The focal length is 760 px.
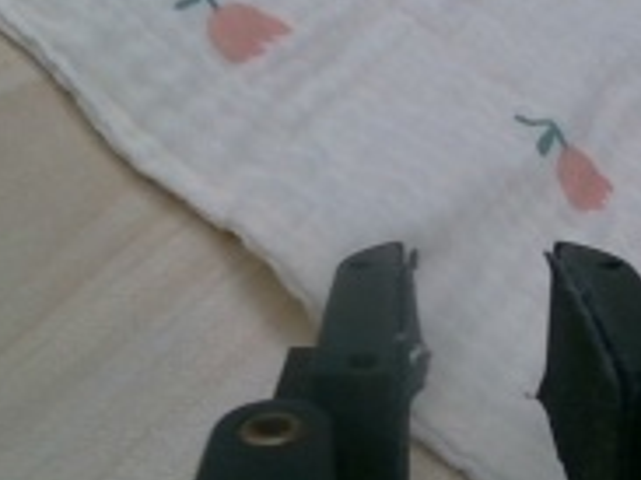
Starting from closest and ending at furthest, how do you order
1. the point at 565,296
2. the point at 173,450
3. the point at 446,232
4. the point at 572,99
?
the point at 565,296
the point at 173,450
the point at 446,232
the point at 572,99

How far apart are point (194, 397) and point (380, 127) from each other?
7.1cm

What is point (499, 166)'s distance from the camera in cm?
16.5

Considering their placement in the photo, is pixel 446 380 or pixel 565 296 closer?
pixel 565 296

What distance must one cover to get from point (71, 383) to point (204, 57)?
0.076 m

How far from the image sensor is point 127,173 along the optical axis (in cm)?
15.3

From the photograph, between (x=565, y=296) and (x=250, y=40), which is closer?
(x=565, y=296)

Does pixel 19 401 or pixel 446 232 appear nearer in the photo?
pixel 19 401

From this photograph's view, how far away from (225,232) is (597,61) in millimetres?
104

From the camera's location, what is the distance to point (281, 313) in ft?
0.466

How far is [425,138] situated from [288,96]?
3.1cm

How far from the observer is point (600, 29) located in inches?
7.51

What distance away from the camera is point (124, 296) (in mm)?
140

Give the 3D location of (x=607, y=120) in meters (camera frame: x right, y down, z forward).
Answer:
(0.069, -0.028, 0.175)

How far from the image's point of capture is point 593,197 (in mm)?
164

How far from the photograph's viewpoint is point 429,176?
0.530ft

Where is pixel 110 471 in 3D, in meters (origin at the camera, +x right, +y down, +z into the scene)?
(-0.033, 0.037, 0.125)

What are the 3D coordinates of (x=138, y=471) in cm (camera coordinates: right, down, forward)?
(-2.9, 3.7, 12.5)

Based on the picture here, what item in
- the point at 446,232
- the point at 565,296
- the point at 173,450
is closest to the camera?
the point at 565,296

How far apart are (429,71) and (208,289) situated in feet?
0.246

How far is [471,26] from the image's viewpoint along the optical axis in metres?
0.186

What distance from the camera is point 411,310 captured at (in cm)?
9.5

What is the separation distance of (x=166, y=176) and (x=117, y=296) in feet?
0.088
